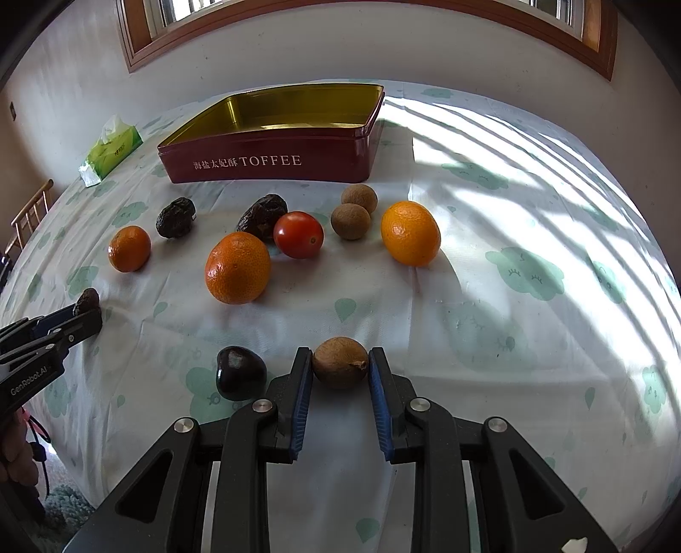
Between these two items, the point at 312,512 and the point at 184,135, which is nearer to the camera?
the point at 312,512

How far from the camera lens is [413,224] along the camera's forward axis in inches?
5.46

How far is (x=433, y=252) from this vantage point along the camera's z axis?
5.59 inches

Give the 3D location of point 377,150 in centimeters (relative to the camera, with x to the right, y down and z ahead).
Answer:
(4.0, -14.4, 24.4)

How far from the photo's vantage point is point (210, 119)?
0.929 ft

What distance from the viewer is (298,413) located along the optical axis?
3.01 inches

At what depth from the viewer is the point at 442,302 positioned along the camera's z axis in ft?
0.472

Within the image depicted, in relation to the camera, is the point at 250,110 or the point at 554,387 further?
the point at 250,110

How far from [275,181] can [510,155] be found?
0.286 meters

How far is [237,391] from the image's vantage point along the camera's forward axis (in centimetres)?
10.8

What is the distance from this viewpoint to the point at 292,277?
0.524ft

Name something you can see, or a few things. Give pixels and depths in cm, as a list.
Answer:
- red tomato (298,235): 14.9 cm
- dark glossy fruit (241,372): 10.9 cm
- open red toffee tin (273,164): 20.8 cm
- small brown round fruit (341,363): 11.0 cm
- tablecloth (511,298): 14.2 cm

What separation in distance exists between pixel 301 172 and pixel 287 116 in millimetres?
177

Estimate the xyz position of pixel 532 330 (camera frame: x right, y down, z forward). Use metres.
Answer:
(0.120, 0.026, 0.129)

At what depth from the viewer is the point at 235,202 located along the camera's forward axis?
0.207m

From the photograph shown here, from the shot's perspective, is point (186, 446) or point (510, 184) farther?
point (510, 184)

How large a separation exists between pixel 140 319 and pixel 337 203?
0.173 m

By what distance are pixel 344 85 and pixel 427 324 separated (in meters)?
0.310
